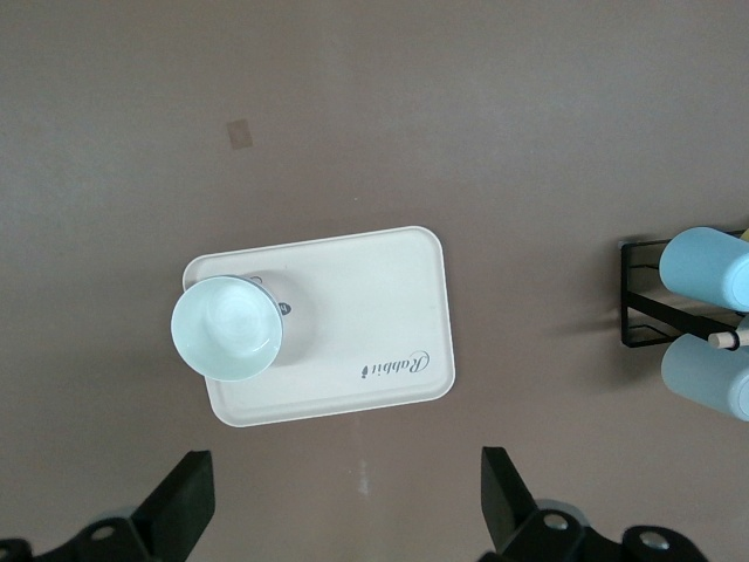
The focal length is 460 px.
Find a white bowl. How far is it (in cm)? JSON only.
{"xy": [228, 331], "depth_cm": 53.2}
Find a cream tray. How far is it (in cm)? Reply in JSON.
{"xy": [375, 294], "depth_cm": 54.7}
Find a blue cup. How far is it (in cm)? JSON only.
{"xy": [705, 267], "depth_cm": 42.7}
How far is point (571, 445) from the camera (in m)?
0.60
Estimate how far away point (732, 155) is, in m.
0.53
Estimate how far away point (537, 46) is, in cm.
49.7
